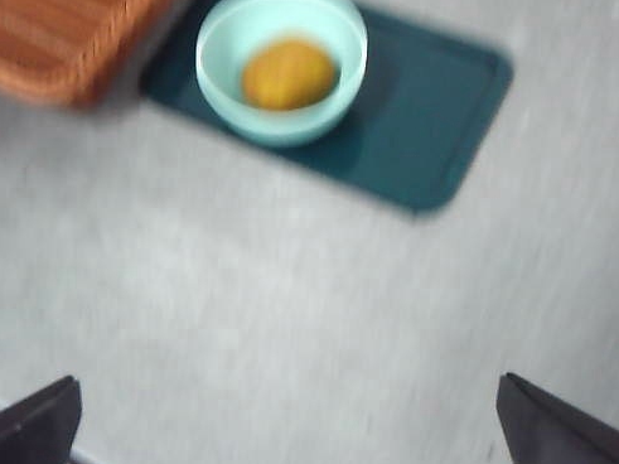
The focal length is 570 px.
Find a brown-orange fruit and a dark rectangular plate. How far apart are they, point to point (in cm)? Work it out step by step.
Brown-orange fruit: pixel (288, 72), depth ≈ 39.7 cm
Dark rectangular plate: pixel (443, 107), depth ≈ 43.7 cm
Offset in the image plane ≈ 12.0 cm
Depth offset = 43.7 - 39.7 = 4.0 cm
Distance = sqrt(offset in the image plane^2 + depth offset^2) = sqrt(12.0^2 + 4.0^2) = 12.6 cm
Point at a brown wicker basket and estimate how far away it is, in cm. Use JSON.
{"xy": [28, 13], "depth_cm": 48.9}
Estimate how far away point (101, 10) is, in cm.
48.3
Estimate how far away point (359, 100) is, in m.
0.445
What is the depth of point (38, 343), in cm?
39.6
